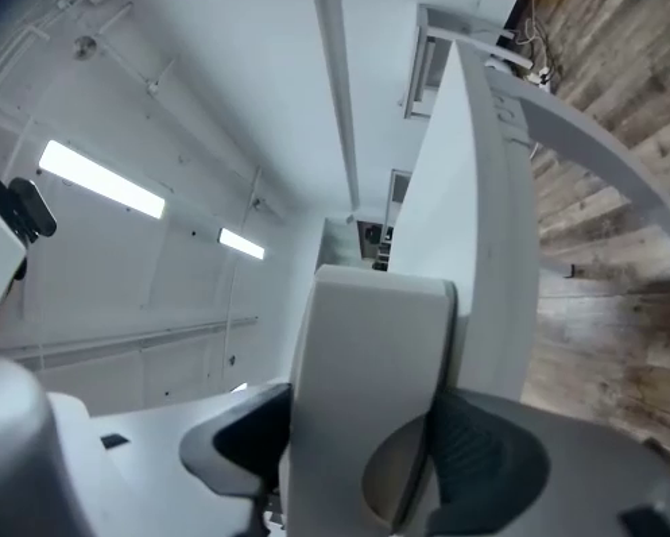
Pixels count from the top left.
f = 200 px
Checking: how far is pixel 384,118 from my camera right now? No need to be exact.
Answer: roughly 2.05 m
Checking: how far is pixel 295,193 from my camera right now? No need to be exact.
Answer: roughly 4.18 m
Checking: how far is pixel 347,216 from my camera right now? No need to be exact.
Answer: roughly 4.72 m
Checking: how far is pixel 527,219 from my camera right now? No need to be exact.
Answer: roughly 0.11 m
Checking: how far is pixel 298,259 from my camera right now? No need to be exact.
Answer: roughly 4.73 m
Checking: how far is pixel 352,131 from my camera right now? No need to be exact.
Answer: roughly 2.38 m
